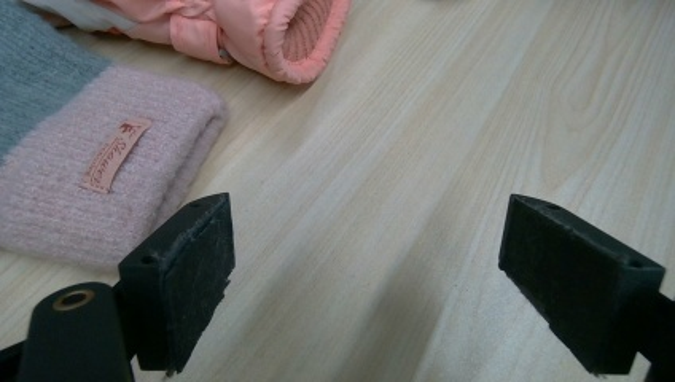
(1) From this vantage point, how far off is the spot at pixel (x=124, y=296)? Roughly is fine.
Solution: 6 centimeters
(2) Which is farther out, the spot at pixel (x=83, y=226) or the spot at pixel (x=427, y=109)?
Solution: the spot at pixel (x=427, y=109)
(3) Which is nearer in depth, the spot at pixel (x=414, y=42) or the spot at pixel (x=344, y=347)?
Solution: the spot at pixel (x=344, y=347)
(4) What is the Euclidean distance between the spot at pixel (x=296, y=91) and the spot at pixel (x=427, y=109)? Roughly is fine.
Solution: 6 centimeters
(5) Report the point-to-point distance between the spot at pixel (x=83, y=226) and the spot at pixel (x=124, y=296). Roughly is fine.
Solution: 7 centimeters
